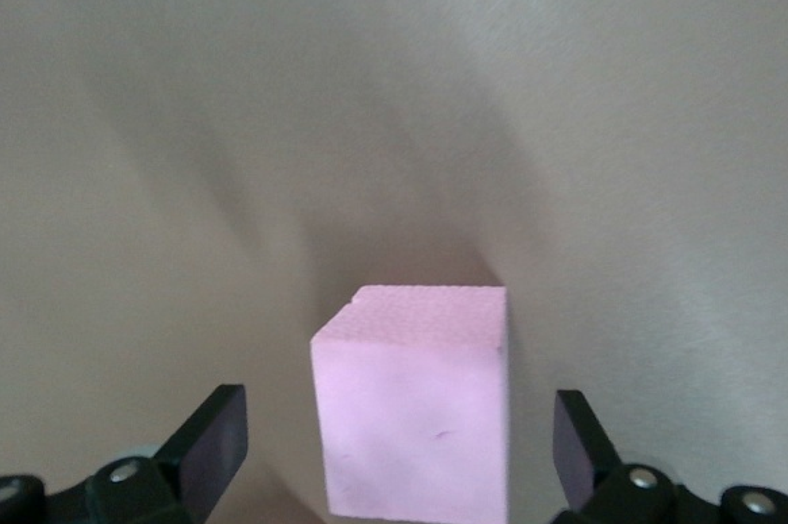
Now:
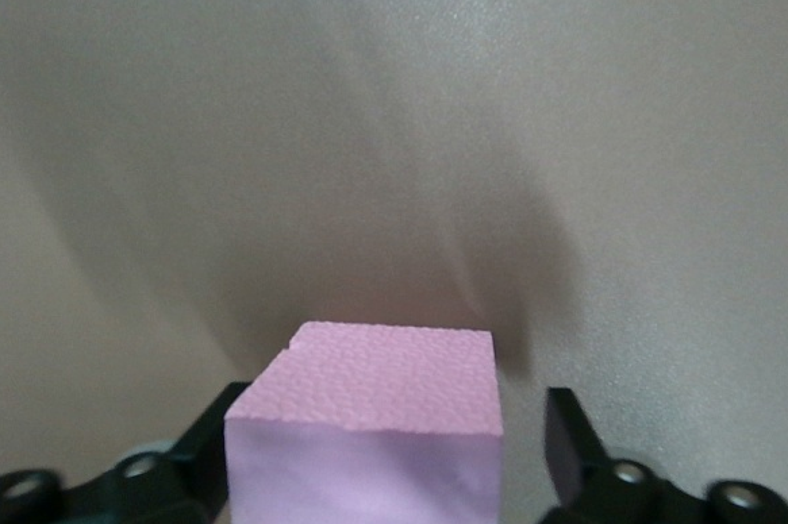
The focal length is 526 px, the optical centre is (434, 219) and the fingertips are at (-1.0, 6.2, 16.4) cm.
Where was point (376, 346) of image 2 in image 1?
[415, 299]
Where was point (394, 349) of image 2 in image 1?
[428, 300]
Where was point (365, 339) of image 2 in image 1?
[407, 295]
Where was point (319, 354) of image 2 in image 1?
[373, 305]
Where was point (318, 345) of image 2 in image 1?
[372, 300]
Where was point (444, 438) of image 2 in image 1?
[459, 350]
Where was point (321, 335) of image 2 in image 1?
[374, 294]
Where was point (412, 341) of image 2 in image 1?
[443, 294]
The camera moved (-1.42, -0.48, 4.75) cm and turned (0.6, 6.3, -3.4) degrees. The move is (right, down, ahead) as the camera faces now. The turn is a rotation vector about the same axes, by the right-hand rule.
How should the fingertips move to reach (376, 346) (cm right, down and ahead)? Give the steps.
Same point in image 1: (415, 299)
Lens distortion: small
Without the rotation = (415, 299) rotated by (-0.6, -6.3, 3.4) degrees = (352, 303)
Disparity in y = 303 - 346 = -43 px
Pixels from centre = 303 - 219 = 84 px
Depth = (focal length · move down - pixels from centre · move ahead) / disparity = (526 · (-0.48) - 84 · 4.75) / (-43) = (-252.48 - 399) / (-43) = -651.48 / (-43) = 15.2 cm
Right of the camera = (x - centre x) · depth / focal length = (376 - 434) · 15.2 / 526 = -1.7 cm
Down from the camera = (y - centre y) · depth / focal length = (346 - 219) · 15.2 / 526 = 3.7 cm
From the fingertips = (right, down, depth) - fingertips = (-1.7, 3.7, 15.2) - (-1.0, 6.2, 16.4) = (-0.7, -2.5, -1.2) cm
Between the fingers? no
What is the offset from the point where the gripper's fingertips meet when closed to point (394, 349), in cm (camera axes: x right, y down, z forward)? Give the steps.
Same point in image 1: (428, 300)
Lens distortion: small
Without the rotation = (428, 300) rotated by (-0.6, -6.3, 3.4) degrees = (365, 304)
Disparity in y = 304 - 349 = -45 px
Pixels from centre = 304 - 219 = 85 px
Depth = (focal length · move down - pixels from centre · move ahead) / disparity = (526 · (-0.48) - 85 · 4.75) / (-45) = (-252.48 - 403.75) / (-45) = -656.23 / (-45) = 14.6 cm
Right of the camera = (x - centre x) · depth / focal length = (394 - 434) · 14.6 / 526 = -1.1 cm
Down from the camera = (y - centre y) · depth / focal length = (349 - 219) · 14.6 / 526 = 3.6 cm
From the fingertips = (right, down, depth) - fingertips = (-1.1, 3.6, 14.6) - (-1.0, 6.2, 16.4) = (-0.1, -2.6, -1.8) cm
Between the fingers? no
